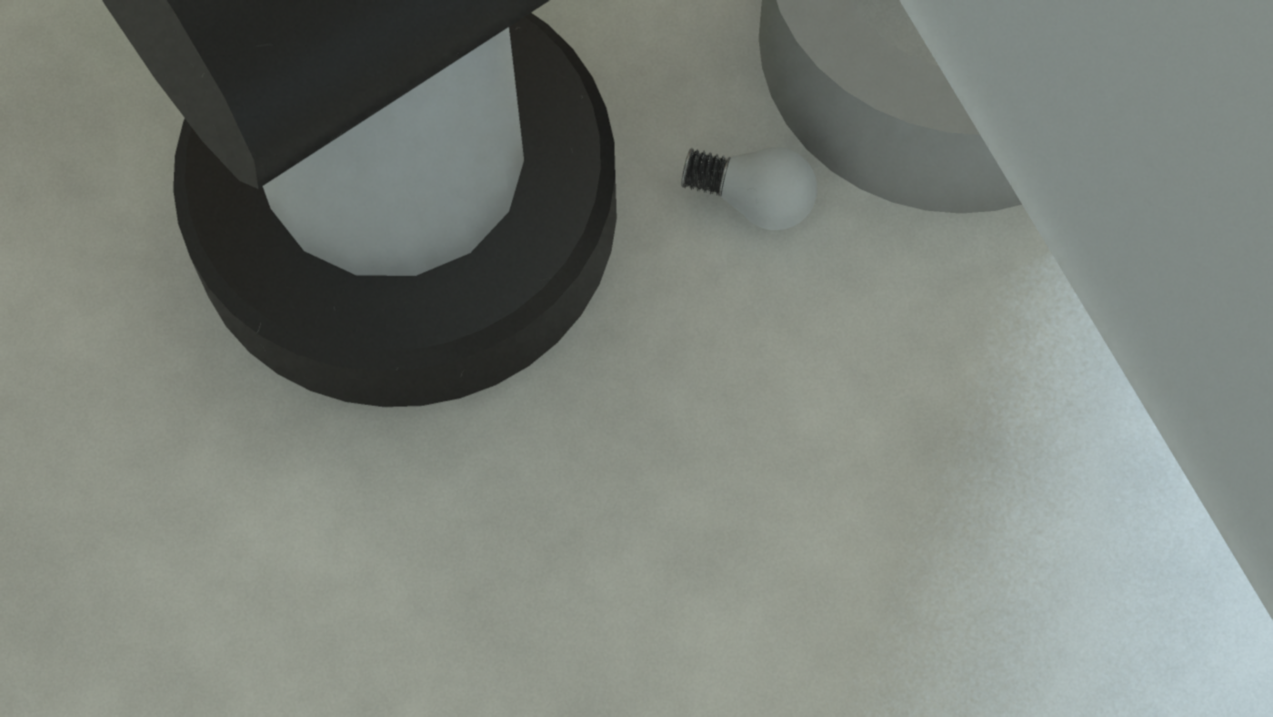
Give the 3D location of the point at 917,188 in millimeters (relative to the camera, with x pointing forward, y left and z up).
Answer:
(629, -79, 48)

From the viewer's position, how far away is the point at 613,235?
2.066ft

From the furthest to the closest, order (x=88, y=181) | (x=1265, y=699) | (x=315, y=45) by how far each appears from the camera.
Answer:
(x=88, y=181), (x=1265, y=699), (x=315, y=45)

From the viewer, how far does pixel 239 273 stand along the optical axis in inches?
23.43

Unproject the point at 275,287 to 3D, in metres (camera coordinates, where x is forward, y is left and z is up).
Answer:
(0.594, 0.096, 0.019)

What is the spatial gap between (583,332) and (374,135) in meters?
0.124

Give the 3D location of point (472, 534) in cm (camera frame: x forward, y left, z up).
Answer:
(60.4, 4.4, -4.8)

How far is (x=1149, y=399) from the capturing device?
15.0cm

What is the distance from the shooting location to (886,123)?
1.975ft

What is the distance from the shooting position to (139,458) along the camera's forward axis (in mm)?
613

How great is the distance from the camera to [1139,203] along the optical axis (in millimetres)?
133

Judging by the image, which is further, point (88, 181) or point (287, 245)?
point (88, 181)

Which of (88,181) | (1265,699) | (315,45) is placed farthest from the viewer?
(88,181)

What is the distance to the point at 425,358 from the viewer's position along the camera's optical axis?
0.588m

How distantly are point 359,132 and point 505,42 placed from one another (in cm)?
4.6

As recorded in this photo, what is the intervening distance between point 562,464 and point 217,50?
0.665ft

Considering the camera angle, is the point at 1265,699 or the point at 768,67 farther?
the point at 768,67

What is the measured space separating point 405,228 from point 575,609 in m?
0.112

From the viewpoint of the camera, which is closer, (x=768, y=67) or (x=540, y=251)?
(x=540, y=251)

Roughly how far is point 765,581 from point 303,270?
0.489ft

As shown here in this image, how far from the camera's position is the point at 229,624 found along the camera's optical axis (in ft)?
1.952

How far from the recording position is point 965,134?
1.953ft

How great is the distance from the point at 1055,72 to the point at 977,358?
0.495 m
